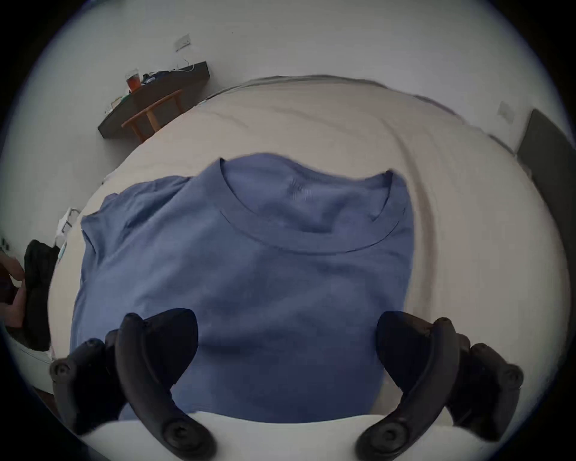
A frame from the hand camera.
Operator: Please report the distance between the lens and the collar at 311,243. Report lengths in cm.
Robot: Roughly 11.8 cm
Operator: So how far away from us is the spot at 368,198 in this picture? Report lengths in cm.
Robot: Roughly 14.4 cm
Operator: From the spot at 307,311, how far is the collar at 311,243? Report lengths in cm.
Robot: Roughly 4.6 cm
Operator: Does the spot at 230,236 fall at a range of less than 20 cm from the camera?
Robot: Yes
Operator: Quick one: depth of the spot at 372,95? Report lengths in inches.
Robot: Roughly 15.7 in
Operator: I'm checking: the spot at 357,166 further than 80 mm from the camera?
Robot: Yes
